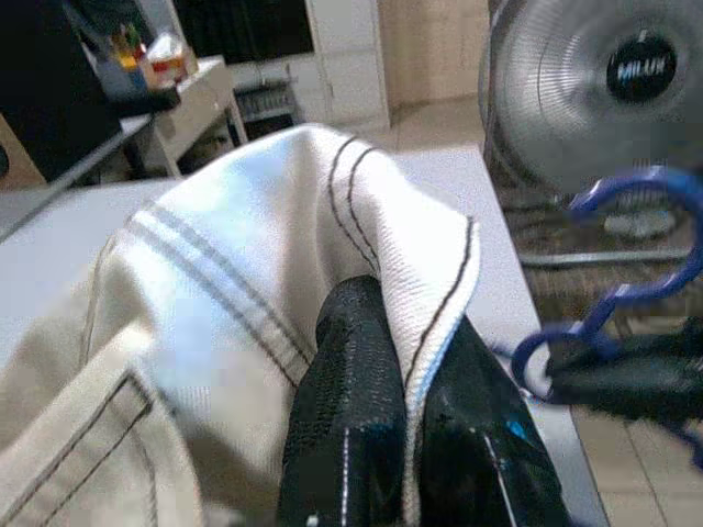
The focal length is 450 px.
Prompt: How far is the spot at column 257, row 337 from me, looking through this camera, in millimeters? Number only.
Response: 98

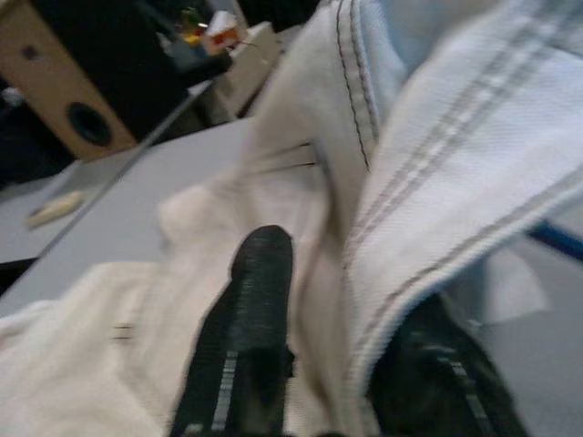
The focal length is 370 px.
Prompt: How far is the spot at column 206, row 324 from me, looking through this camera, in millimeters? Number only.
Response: 68

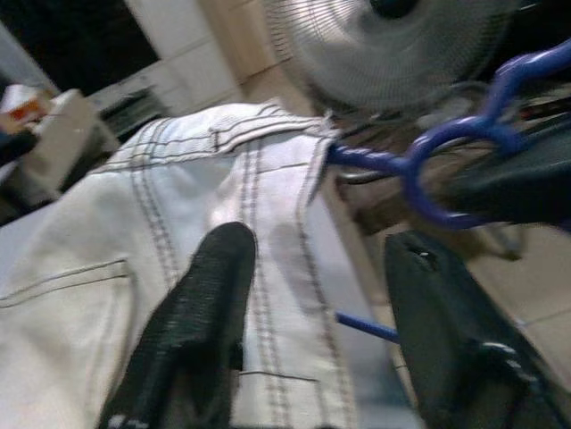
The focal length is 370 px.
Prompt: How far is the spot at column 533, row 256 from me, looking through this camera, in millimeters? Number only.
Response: 954

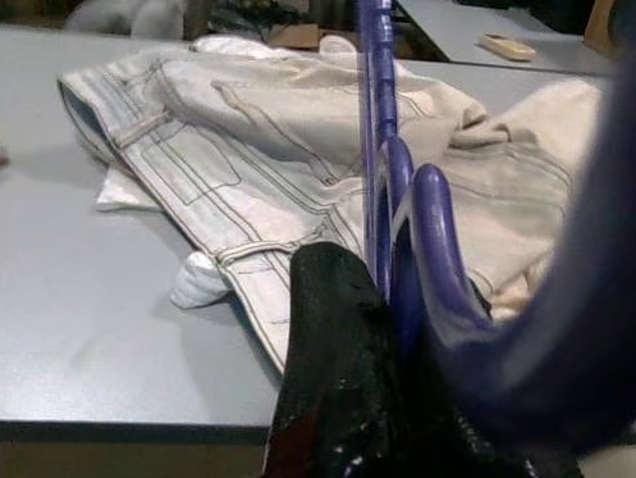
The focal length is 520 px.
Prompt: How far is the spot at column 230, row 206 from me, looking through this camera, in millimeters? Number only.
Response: 366

